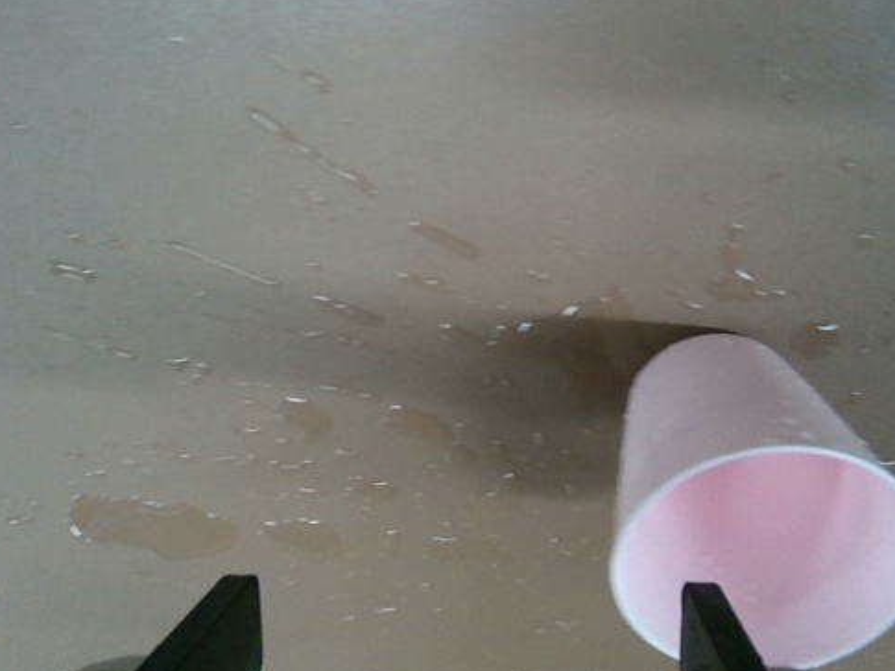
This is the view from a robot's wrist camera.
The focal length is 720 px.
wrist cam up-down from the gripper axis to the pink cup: Up 0.4 centimeters
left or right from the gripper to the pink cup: Right
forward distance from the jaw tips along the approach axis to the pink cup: 4.1 centimeters
